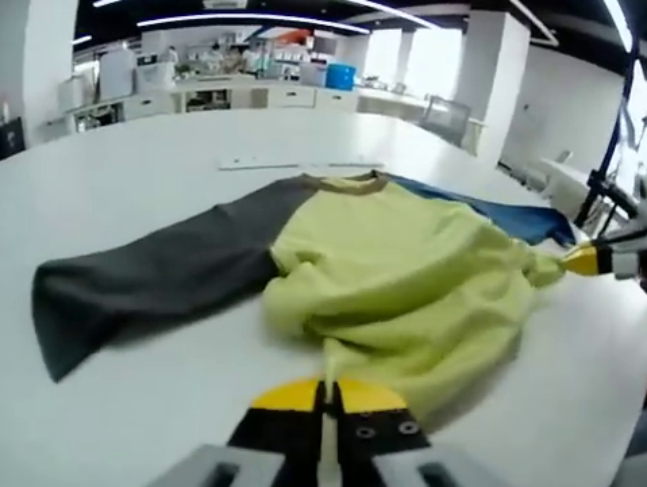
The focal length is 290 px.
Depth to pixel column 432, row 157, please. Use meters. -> about 0.645 meters
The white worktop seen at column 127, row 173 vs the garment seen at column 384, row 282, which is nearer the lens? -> the garment
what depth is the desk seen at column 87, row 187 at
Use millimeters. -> about 344 millimeters
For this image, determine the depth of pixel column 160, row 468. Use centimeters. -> about 9.5 centimeters
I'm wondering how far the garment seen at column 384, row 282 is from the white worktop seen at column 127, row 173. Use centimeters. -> about 44.7 centimeters
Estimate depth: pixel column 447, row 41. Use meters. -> about 3.886 meters
